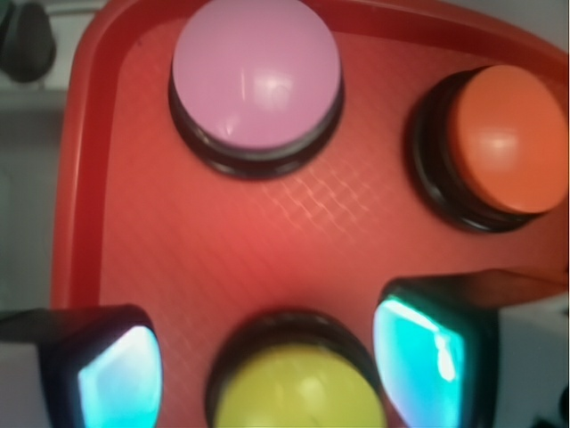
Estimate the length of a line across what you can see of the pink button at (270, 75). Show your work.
Actual span ≈ 6.9 cm
Edge pixels: (173, 75), (340, 75)
Apparent span = 340 − 173 = 167 px
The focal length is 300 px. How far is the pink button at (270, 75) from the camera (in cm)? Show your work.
Distance = focal length × actual span ÷ apparent span = 300 × 6.9 ÷ 167 = 12.4 cm
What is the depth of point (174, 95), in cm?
12.6
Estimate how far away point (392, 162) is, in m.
0.153
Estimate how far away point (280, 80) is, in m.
0.117
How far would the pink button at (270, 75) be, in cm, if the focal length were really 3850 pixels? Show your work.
Distance = focal length × actual span ÷ apparent span = 3850 × 6.9 ÷ 167 = 159.1 cm
